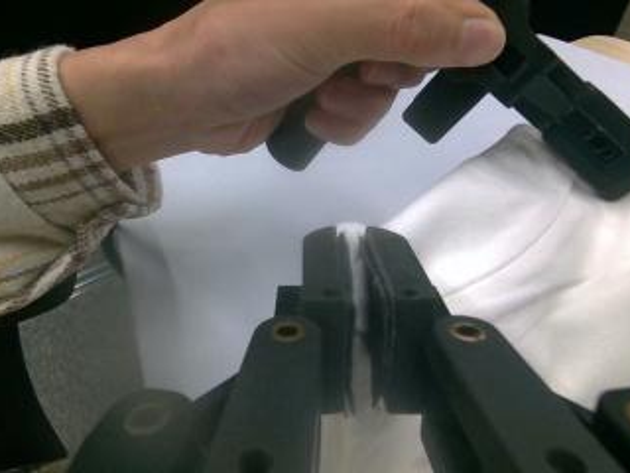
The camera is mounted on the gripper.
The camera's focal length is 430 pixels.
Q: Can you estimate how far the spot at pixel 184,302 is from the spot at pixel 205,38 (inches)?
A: About 6.7 in apart.
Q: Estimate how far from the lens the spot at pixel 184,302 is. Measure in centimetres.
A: Roughly 27.0 cm.
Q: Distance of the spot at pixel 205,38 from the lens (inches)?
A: 5.8 in.
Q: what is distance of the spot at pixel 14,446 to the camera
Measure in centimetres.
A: The depth is 33.9 cm.
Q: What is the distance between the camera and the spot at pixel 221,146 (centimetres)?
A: 18.7 cm, roughly.
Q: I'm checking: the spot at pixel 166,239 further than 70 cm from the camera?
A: no
